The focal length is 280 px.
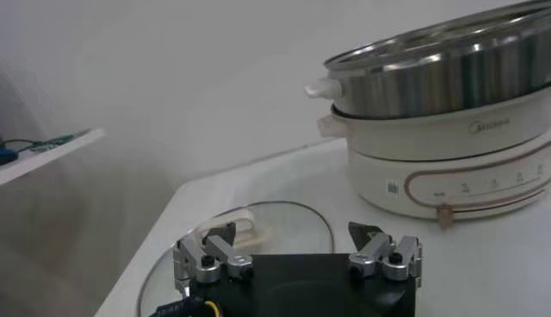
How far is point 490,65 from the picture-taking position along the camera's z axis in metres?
0.267

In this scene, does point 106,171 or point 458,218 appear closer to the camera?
point 458,218

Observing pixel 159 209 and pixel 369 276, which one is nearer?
pixel 369 276

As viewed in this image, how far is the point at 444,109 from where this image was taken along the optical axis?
0.293 metres

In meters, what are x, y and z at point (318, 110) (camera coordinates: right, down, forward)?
(0.105, -0.129, 0.728)

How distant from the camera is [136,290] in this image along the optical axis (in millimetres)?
410

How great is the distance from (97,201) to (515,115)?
36.47 inches

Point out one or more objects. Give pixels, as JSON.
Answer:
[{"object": "round clear glass lid", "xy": [284, 228]}]

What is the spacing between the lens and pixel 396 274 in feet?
0.493

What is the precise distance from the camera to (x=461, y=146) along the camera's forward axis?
1.005 ft

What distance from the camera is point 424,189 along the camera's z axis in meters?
0.341

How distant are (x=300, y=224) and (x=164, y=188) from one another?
1.632ft

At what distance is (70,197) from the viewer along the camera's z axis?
790mm

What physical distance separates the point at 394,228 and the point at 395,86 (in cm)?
18.5

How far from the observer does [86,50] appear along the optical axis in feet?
2.166

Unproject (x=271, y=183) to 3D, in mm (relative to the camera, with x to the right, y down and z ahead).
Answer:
(-14, 49, 614)

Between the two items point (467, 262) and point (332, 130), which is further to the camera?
point (332, 130)

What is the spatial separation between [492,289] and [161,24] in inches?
29.36
